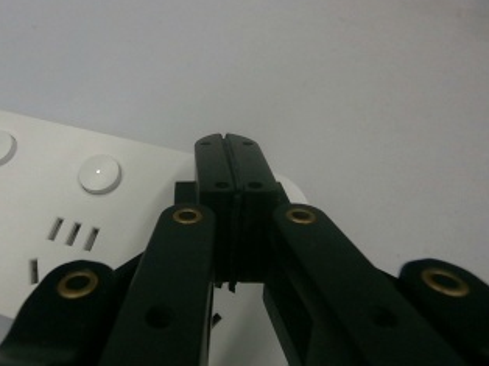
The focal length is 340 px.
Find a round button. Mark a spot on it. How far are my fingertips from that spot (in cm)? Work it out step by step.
Where the fingertips would meet: pixel (214, 164), depth: about 10.8 cm
Round button: pixel (98, 175), depth: about 11.9 cm
Ahead = object depth - fingertip depth = 11.9 - 10.8 = 1.1 cm
Right of the fingertips: about -4.0 cm
Down from the fingertips: about 0.3 cm
Total distance = sqrt(ahead^2 + right^2 + down^2) = sqrt(1.1^2 + (-4.0)^2 + 0.3^2) = 4.2 cm
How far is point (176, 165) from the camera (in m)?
0.122
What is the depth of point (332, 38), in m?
0.192
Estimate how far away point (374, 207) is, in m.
0.143
